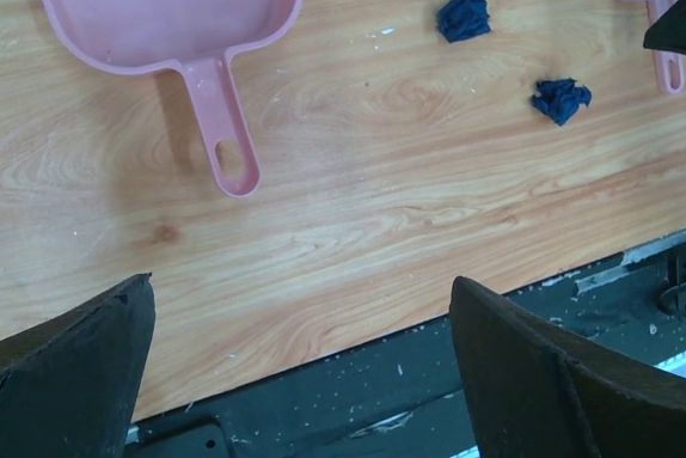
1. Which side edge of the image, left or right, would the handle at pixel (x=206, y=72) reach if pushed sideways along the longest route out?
right
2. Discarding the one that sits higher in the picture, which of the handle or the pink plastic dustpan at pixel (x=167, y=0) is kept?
the handle
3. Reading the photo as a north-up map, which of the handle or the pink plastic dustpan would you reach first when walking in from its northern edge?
the pink plastic dustpan
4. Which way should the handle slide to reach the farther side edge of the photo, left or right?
right
